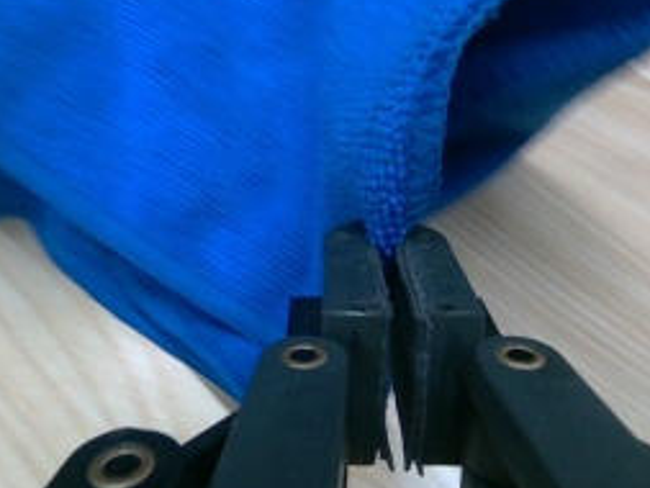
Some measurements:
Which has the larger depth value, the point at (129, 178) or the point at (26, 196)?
point at (26, 196)
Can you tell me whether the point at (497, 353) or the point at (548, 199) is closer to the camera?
point at (497, 353)
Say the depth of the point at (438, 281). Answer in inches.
3.2
